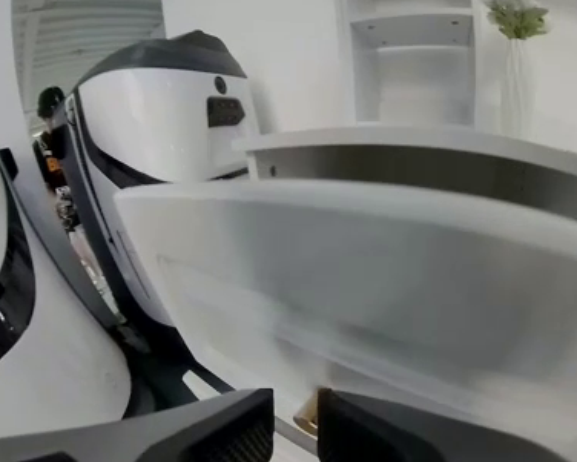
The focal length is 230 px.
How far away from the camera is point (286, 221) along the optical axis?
9.8 cm

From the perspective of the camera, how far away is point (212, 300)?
5.12 inches

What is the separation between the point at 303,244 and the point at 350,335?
47mm

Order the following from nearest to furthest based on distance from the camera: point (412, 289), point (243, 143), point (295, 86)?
point (412, 289), point (243, 143), point (295, 86)

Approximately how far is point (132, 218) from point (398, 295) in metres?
0.164

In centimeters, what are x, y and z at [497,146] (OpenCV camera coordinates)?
(14.9, -6.9, 13.5)

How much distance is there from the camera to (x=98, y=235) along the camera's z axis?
0.685m

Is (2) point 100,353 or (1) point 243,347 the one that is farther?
(2) point 100,353

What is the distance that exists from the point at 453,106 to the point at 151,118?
2.543 ft

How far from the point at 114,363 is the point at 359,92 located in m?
0.917

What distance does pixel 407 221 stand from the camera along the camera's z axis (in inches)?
2.94

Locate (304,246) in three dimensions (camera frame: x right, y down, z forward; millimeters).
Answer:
(7, 6, 97)

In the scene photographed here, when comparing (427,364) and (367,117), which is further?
(367,117)

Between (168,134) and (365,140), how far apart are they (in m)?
0.502

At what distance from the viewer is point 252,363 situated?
0.424 feet

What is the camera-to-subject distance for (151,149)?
51.4 cm

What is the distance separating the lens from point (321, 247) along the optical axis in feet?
0.310

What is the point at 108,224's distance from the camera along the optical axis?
1.999 feet

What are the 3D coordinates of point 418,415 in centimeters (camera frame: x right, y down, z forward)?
(4.8, 6.5, 6.1)

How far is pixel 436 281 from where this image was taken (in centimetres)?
7.5

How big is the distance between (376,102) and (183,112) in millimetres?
520

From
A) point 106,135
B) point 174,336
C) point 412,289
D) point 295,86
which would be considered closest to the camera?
point 412,289
